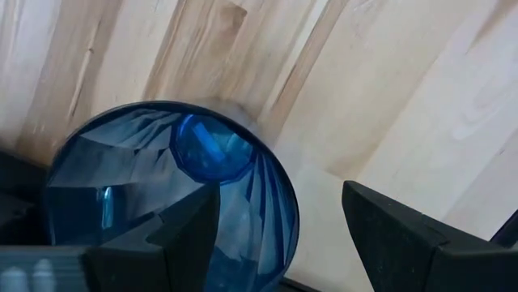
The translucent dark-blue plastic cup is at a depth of 7.8 inches.
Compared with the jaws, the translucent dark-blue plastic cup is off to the left.
